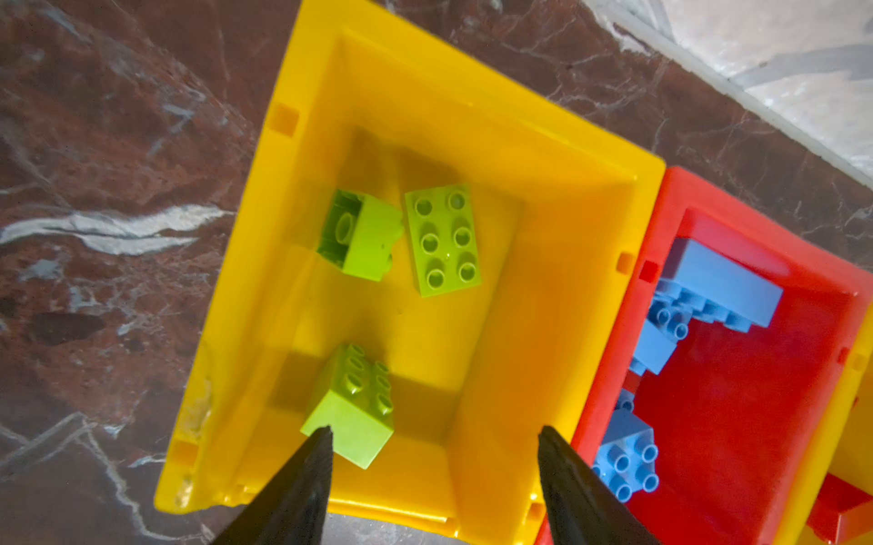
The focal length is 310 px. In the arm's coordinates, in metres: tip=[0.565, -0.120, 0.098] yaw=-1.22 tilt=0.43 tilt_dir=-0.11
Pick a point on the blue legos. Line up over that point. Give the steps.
Blue legos: pixel (718, 284)
Going straight down, the gripper lands at: (403, 356)
Offset right in the picture: about 0.140 m
Offset up in the picture: about 0.041 m
Picture right, in the arm's axes = (cos(yaw), sin(yaw)) = (cos(-1.22), sin(-1.22)) = (0.344, -0.939)
Picture up, in the arm's axes = (-sin(yaw), cos(yaw)) = (0.939, 0.344)
Move = offset right * picture right + offset up * picture up = 0.140 * (0.344, -0.939) + 0.041 * (0.939, 0.344) = (0.087, -0.117) m
Goal = tip + move = (0.565, -0.120) + (0.087, -0.117) = (0.652, -0.237) m
Length of the move = sqrt(0.087^2 + (-0.117)^2) = 0.146 m
Already lined up (within 0.02 m)? 0.146 >= 0.02, so no
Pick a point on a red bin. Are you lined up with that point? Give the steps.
Red bin: pixel (736, 402)
Going straight down, the gripper lands at: (403, 356)
Offset right in the picture: about 0.166 m
Offset up in the picture: about -0.018 m
Picture right, in the arm's axes = (cos(yaw), sin(yaw)) = (cos(-1.22), sin(-1.22)) = (0.344, -0.939)
Picture up, in the arm's axes = (-sin(yaw), cos(yaw)) = (0.939, 0.344)
Move = offset right * picture right + offset up * picture up = 0.166 * (0.344, -0.939) + (-0.018) * (0.939, 0.344) = (0.040, -0.162) m
Goal = tip + move = (0.565, -0.120) + (0.040, -0.162) = (0.605, -0.282) m
Length of the move = sqrt(0.040^2 + (-0.162)^2) = 0.167 m
Lined up (within 0.02 m)? 0.167 >= 0.02, so no
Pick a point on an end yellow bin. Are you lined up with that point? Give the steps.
End yellow bin: pixel (472, 118)
Going straight down, the gripper lands at: (403, 356)
Offset right in the picture: about 0.015 m
Offset up in the picture: about 0.097 m
Picture right, in the arm's axes = (cos(yaw), sin(yaw)) = (cos(-1.22), sin(-1.22)) = (0.344, -0.939)
Picture up, in the arm's axes = (-sin(yaw), cos(yaw)) = (0.939, 0.344)
Move = offset right * picture right + offset up * picture up = 0.015 * (0.344, -0.939) + 0.097 * (0.939, 0.344) = (0.096, 0.019) m
Goal = tip + move = (0.565, -0.120) + (0.096, 0.019) = (0.661, -0.101) m
Length of the move = sqrt(0.096^2 + 0.019^2) = 0.098 m
Lined up (within 0.02 m)? 0.098 >= 0.02, so no
